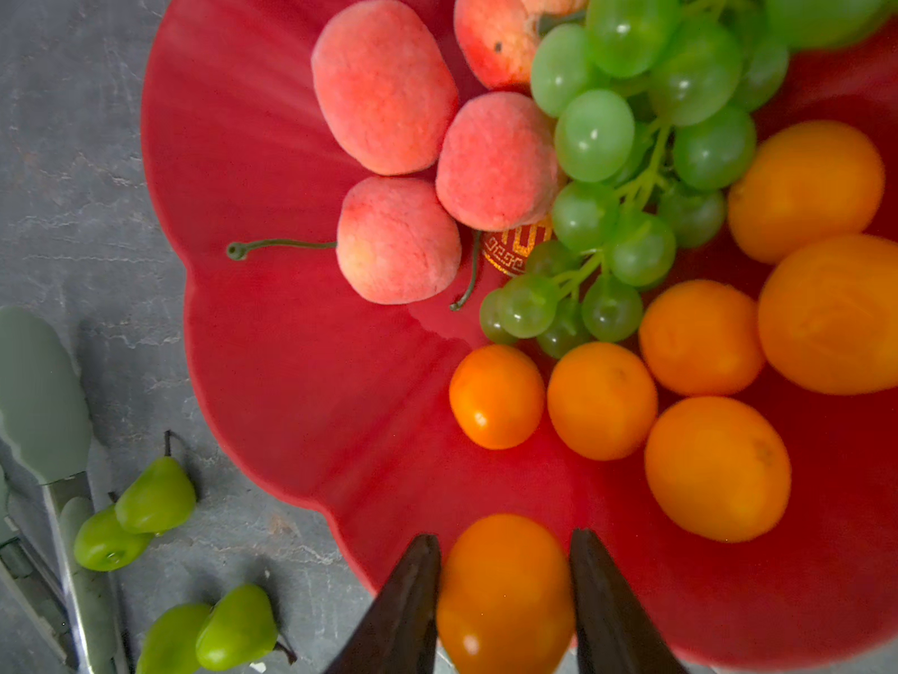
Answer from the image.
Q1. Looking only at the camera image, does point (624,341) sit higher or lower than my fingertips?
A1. Higher.

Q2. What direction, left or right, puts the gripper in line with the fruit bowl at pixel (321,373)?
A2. left

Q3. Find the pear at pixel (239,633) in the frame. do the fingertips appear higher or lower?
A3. Higher.

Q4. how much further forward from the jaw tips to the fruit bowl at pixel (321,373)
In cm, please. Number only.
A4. 5.8

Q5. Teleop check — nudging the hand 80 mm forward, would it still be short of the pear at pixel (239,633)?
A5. No.

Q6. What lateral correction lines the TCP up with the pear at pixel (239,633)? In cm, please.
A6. left by 12.5

